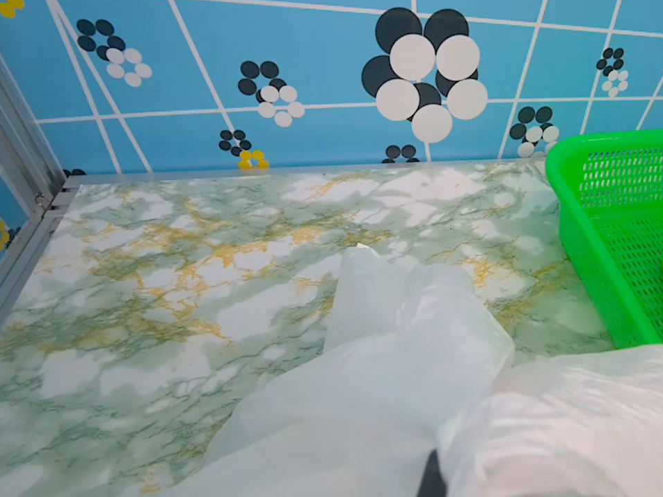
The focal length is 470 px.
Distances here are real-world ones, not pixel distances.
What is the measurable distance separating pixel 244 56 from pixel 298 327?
0.972 feet

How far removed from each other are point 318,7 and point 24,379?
0.42 metres

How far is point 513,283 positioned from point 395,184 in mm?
196

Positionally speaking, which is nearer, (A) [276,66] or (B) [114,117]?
(A) [276,66]

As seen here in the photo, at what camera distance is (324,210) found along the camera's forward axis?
566 millimetres

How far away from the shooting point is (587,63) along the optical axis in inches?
21.00

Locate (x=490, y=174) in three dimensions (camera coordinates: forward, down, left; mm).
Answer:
(586, -93, -212)

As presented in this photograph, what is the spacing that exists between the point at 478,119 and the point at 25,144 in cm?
53.0

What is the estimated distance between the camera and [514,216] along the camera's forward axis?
1.744 feet

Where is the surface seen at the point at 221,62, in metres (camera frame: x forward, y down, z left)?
(0.562, -0.200, 0.118)

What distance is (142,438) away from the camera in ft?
1.37

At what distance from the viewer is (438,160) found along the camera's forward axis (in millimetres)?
641

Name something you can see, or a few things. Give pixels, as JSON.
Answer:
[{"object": "plastic bag", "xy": [586, 418]}]

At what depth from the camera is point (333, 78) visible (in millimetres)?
568

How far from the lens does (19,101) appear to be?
600 mm

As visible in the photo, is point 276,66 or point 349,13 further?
point 276,66

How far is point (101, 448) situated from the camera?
418 millimetres
